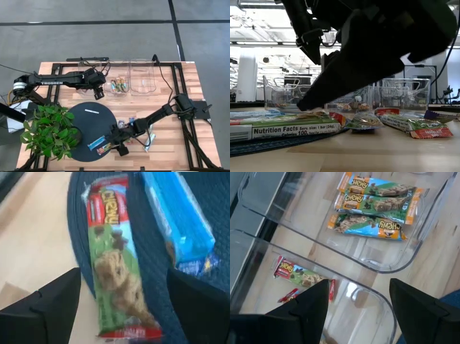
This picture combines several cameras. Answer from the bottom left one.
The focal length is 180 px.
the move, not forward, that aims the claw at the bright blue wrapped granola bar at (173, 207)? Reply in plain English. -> That's 4.0 centimetres to the right and 3.2 centimetres up.
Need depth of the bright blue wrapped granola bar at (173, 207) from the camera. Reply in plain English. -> It's roughly 14.0 centimetres from the lens.
